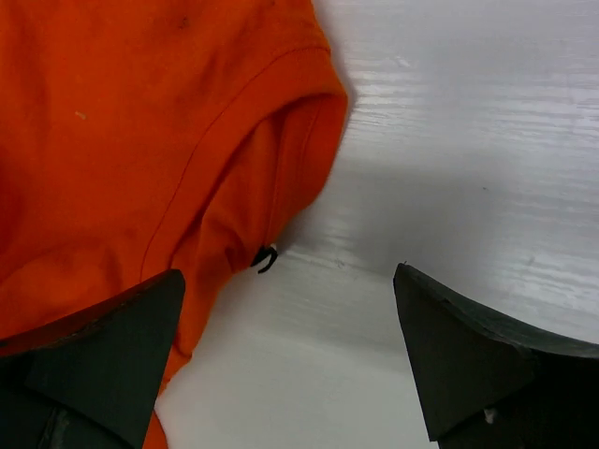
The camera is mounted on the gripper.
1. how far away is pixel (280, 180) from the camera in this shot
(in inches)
6.2 in
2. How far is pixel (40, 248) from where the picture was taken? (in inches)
8.8 in
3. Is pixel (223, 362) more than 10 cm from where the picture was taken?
yes
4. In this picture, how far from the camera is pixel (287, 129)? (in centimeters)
15.3 cm
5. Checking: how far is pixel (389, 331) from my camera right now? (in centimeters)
18.1 cm
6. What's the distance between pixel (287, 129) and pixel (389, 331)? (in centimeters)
10.7 cm
